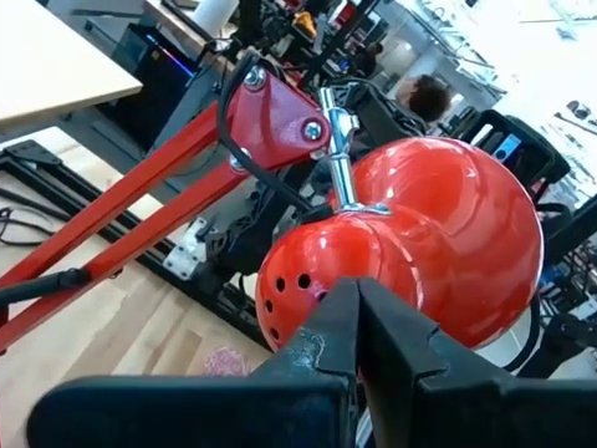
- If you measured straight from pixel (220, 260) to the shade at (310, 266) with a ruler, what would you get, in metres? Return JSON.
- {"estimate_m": 0.55}
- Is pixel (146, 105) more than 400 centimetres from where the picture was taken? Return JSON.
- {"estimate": false}
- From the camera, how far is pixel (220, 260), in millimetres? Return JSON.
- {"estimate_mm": 672}
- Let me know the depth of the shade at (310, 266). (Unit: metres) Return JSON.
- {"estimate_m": 0.14}
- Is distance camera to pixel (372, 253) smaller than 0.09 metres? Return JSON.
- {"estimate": false}
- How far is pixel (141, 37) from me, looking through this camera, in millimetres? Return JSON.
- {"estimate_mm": 2334}
